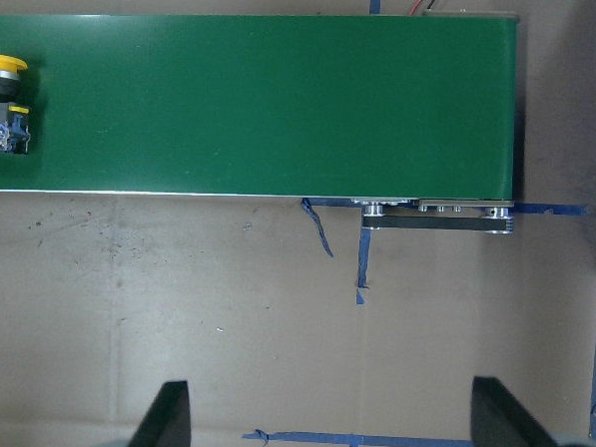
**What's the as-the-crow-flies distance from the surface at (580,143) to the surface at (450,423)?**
30.4 cm

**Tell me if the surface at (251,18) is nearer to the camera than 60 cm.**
Yep

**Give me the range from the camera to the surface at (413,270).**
46.1 cm

